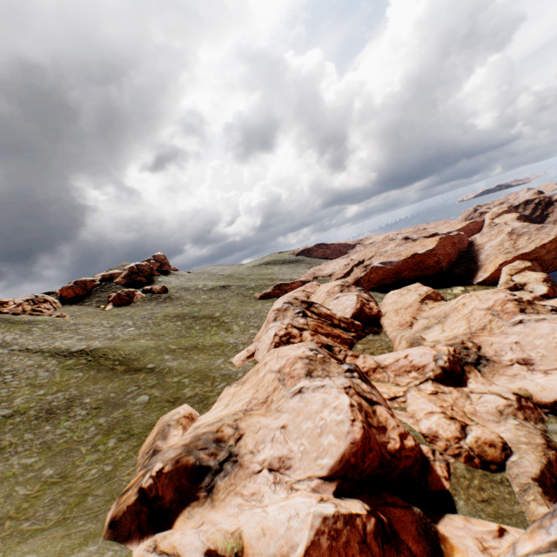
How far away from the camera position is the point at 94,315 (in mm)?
55875

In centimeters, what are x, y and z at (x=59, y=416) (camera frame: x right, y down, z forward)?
(-2027, 1278, 2580)

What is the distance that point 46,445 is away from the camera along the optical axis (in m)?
22.7

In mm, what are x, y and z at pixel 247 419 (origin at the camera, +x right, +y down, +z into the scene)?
(-2389, 10867, 21531)

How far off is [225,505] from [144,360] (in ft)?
81.4

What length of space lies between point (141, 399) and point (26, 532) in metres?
13.2

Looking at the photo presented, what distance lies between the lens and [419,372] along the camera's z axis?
29.5 metres

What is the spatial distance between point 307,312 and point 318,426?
72.3ft

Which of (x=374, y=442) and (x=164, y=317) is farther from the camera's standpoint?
(x=164, y=317)

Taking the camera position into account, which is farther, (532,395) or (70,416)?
(70,416)

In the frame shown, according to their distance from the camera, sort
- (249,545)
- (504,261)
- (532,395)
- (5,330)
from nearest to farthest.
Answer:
1. (249,545)
2. (532,395)
3. (5,330)
4. (504,261)

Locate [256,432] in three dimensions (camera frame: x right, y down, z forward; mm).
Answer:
(-1602, 11154, 20109)

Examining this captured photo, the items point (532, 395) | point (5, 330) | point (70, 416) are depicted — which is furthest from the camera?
point (5, 330)

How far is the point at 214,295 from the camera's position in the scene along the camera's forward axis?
68.7m

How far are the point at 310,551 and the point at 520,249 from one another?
73.6 metres

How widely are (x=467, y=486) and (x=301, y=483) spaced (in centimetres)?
1140

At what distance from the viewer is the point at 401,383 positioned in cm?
2939

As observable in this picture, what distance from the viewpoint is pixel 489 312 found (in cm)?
3419

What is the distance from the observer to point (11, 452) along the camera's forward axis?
21688 mm

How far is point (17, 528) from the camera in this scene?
51.5 feet

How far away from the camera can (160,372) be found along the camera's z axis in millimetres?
33188

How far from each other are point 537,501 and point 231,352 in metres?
31.4
